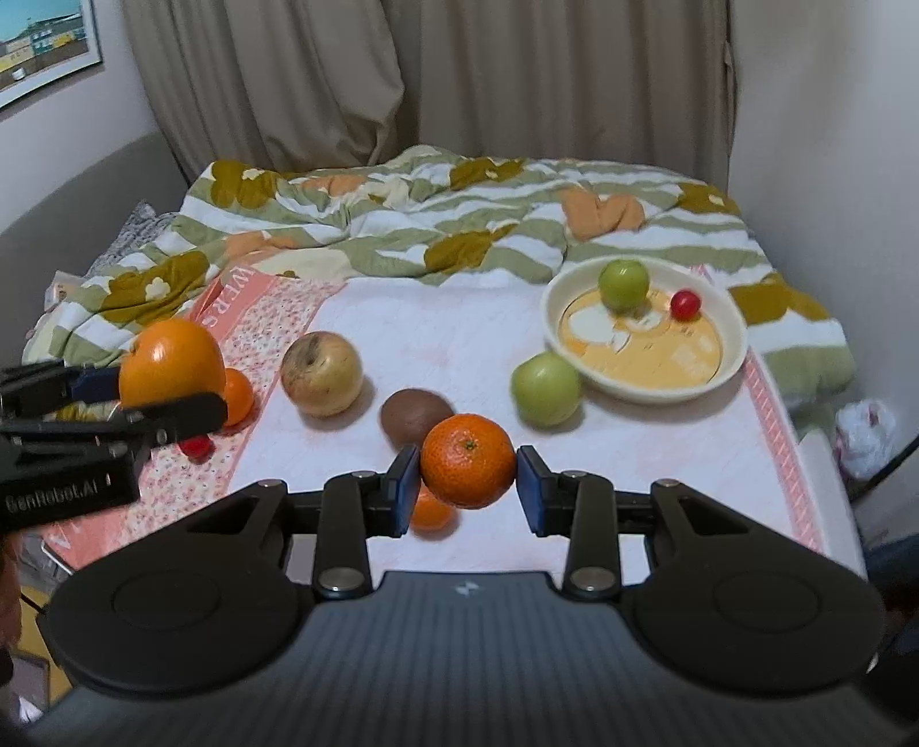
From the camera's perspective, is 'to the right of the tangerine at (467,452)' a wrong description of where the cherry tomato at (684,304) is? no
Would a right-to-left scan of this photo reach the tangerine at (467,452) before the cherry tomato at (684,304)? no
